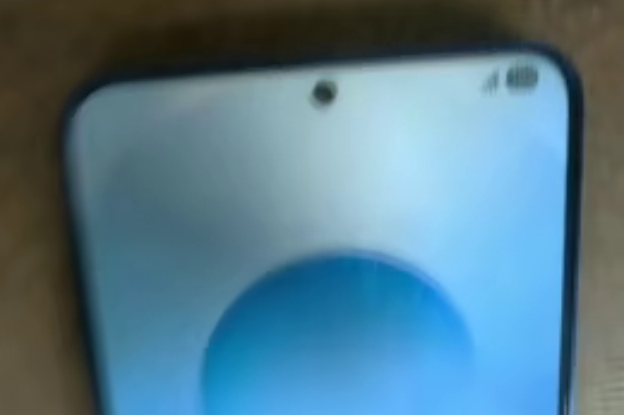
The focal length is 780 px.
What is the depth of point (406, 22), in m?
0.116
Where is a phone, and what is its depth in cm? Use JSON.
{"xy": [325, 207], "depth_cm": 11.3}
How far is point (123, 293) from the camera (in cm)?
11.4
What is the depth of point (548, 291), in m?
0.121
